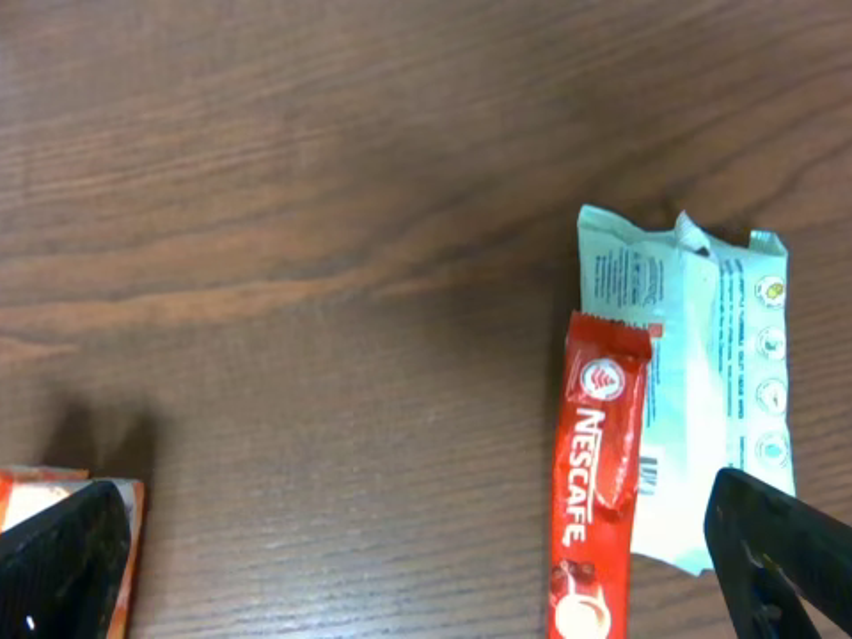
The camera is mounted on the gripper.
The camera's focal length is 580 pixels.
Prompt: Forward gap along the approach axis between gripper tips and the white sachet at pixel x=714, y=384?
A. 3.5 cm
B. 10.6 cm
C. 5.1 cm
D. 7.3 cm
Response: B

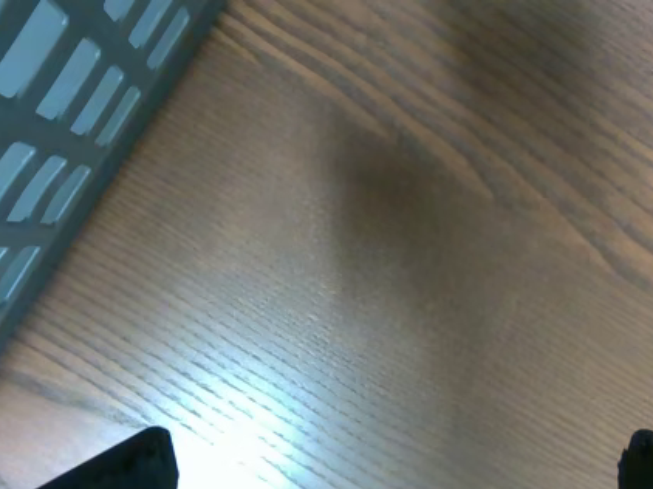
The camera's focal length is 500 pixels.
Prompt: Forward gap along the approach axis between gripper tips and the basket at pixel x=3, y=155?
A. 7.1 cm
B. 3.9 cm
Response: A

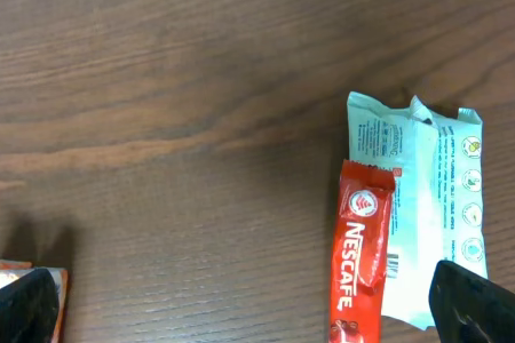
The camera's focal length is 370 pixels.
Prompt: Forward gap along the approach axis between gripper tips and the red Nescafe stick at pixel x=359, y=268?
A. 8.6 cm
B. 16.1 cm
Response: A

